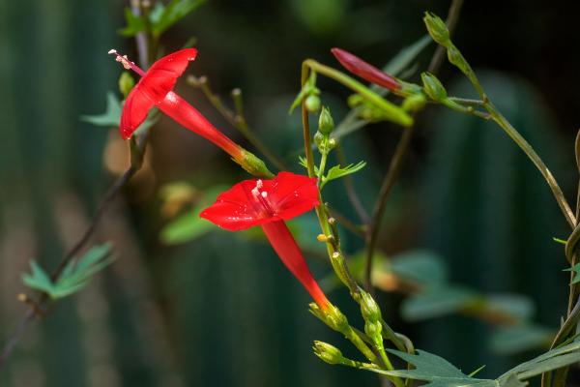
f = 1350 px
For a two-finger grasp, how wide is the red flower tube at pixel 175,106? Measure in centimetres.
About 2.3 cm.

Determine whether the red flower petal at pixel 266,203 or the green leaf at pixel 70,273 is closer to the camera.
The red flower petal.

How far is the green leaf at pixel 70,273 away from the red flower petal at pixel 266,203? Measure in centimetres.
About 10.5 cm.

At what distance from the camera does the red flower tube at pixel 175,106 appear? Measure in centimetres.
About 29.4 cm.

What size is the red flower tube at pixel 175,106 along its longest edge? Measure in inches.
About 1.6 in.

